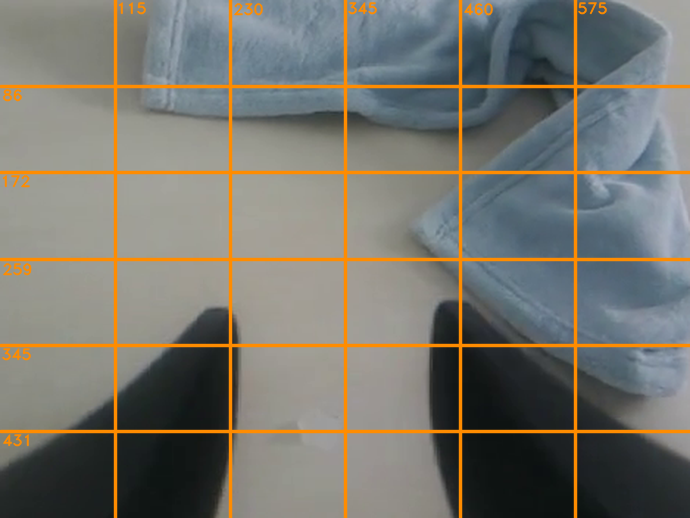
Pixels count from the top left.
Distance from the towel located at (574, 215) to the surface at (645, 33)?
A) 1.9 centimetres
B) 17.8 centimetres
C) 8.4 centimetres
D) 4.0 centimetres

B

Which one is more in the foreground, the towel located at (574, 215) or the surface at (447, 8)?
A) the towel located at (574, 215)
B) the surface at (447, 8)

A

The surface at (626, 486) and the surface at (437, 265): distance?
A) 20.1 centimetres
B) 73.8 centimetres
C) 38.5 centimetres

C

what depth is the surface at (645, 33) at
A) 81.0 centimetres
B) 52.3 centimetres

B

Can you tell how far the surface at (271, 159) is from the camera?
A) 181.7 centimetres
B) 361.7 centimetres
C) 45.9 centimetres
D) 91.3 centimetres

C

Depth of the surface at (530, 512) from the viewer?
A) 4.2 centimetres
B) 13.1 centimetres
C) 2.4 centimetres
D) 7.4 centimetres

D

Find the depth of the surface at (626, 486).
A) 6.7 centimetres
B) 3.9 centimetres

A

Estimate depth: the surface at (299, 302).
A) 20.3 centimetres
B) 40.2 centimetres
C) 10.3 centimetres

B

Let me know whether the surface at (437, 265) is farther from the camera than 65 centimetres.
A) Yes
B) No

B

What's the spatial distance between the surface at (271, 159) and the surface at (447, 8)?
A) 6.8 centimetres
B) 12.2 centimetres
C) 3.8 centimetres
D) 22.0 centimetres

D

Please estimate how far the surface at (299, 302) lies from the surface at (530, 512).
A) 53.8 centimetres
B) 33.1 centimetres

B

